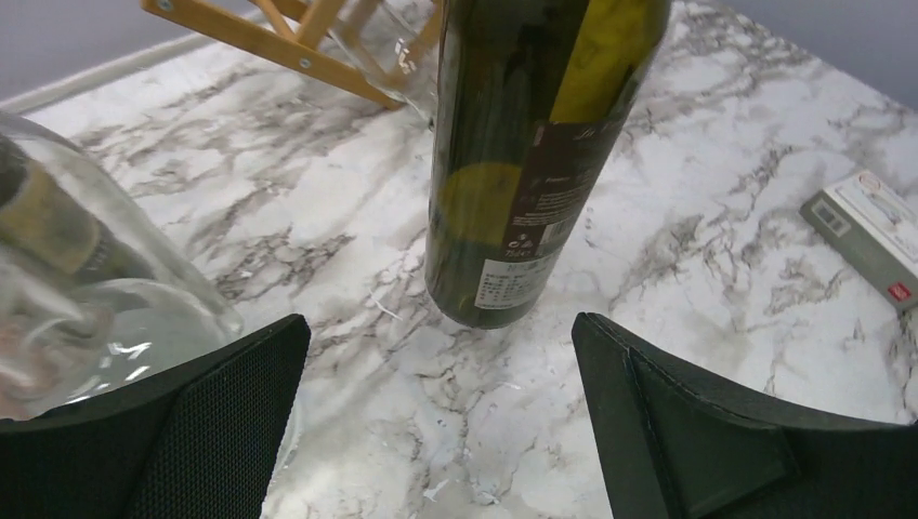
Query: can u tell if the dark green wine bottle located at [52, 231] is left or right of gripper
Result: Left
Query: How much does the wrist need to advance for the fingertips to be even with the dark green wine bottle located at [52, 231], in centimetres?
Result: 5.8 cm
